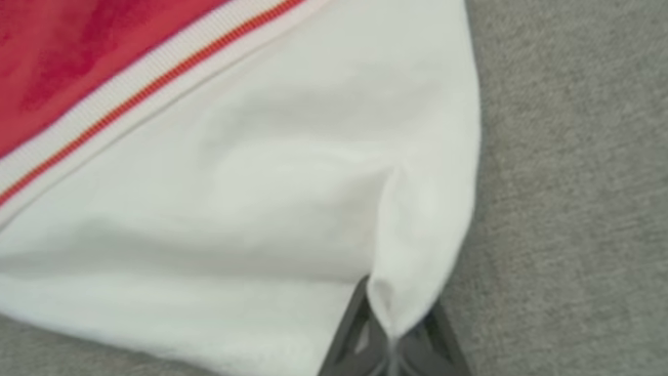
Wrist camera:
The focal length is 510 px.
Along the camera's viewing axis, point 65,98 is 136 mm out.
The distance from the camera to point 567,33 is 109 mm.
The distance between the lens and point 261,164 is 104 mm.
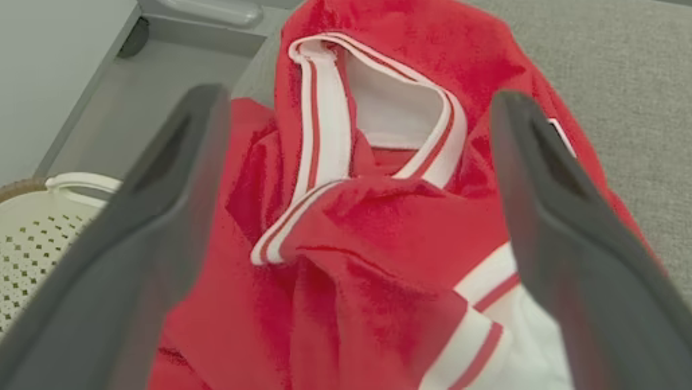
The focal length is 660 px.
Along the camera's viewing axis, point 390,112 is 290 mm out.
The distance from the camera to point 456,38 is 306 mm.
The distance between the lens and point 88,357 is 68 mm.
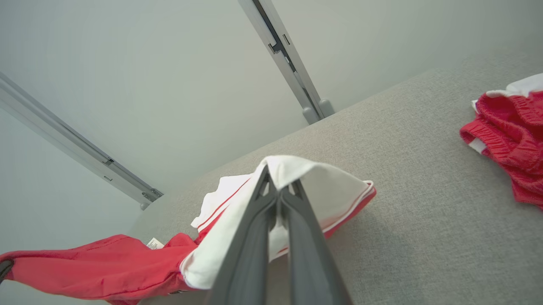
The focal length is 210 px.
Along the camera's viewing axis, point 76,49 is 727 mm out.
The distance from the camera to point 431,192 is 221 mm.
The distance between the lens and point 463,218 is 190 mm.
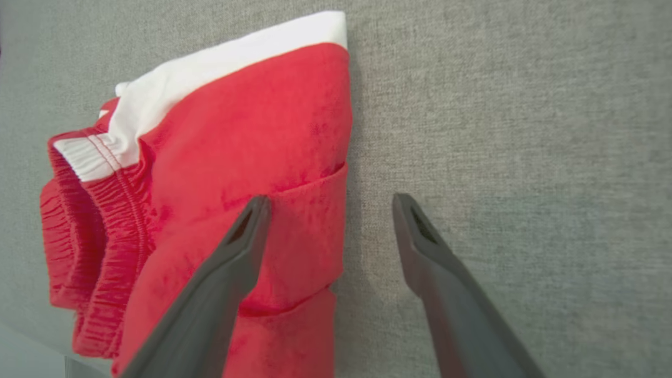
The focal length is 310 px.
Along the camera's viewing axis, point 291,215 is 116 mm out.
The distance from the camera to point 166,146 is 142 mm.
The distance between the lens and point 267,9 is 153 mm.
